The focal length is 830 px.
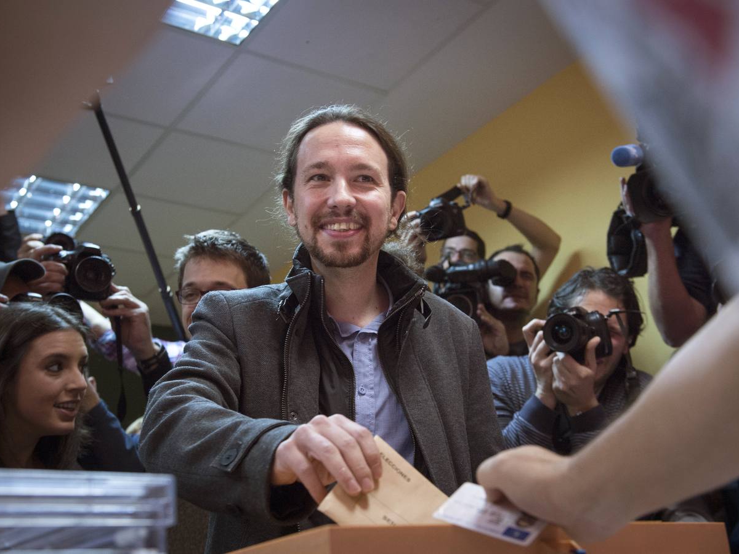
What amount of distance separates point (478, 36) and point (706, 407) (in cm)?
264

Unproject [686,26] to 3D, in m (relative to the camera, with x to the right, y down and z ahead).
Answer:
(0.10, -0.08, 0.26)

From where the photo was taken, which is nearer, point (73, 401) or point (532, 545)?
point (532, 545)

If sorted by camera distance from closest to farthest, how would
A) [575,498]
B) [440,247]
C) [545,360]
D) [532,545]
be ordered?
[575,498] < [532,545] < [545,360] < [440,247]

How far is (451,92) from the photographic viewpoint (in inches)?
126

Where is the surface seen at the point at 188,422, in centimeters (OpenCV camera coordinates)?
(-21, 17, 98)

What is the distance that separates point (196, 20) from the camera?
284 centimetres

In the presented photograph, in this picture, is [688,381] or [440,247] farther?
[440,247]

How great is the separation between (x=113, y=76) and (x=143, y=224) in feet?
7.62

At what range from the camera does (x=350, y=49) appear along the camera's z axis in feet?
9.63

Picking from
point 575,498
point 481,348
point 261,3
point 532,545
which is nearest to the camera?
point 575,498

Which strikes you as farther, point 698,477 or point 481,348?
point 481,348

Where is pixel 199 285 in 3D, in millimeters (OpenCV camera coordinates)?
(-423, 21, 2079)

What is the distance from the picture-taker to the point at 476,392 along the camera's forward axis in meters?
1.35

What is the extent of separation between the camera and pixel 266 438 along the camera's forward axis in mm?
878

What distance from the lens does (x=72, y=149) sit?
3.52 m

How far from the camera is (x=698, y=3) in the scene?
258 mm

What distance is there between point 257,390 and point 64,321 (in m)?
0.92

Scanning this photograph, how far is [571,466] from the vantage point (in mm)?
546

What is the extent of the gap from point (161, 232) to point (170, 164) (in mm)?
659

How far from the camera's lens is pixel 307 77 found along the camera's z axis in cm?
307

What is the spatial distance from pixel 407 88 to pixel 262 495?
250cm

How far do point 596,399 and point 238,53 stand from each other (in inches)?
71.7
